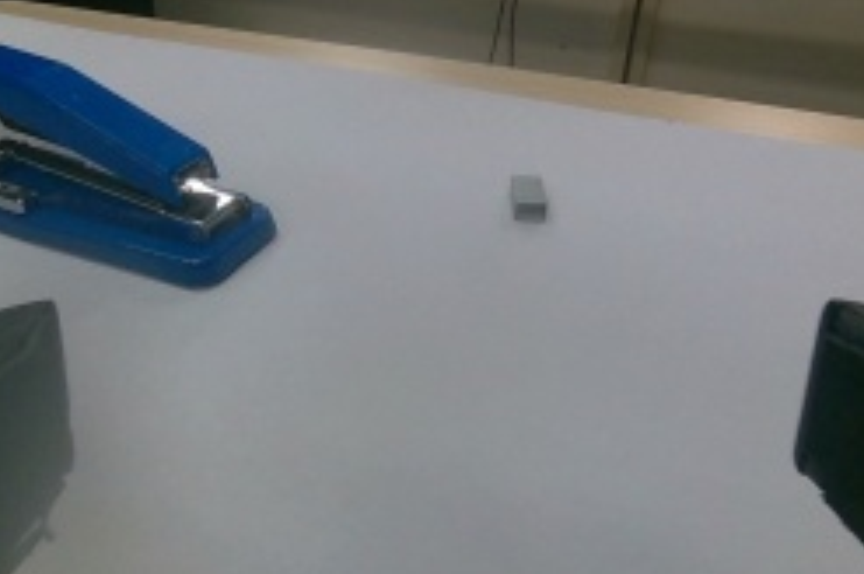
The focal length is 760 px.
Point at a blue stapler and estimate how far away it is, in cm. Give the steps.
Pixel: (92, 183)
Endpoints: (84, 253), (128, 102)
Span in the image = √((128 - 84)² + (253 - 102)²) = 157 px
Real span ≈ 5.8 cm
Distance from the camera = focal length × real span / span in the image = 760 × 5.8 / 157 = 28.1 cm
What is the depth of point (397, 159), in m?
0.347
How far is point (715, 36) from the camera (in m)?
1.357
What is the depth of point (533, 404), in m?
0.216
